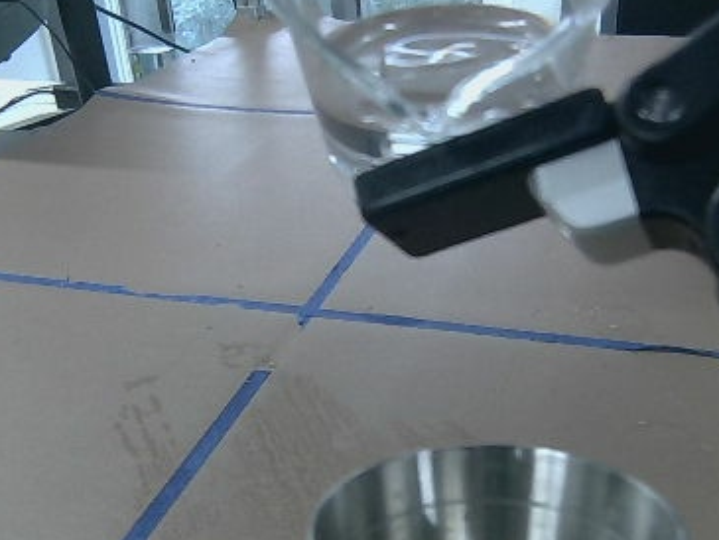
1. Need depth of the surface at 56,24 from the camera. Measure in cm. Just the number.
118.6
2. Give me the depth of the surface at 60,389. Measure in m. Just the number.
0.519
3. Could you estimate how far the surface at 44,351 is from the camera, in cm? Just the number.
55.9
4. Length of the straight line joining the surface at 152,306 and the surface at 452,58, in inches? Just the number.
19.0
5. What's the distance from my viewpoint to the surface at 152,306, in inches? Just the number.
23.8
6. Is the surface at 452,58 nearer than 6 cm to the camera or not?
no
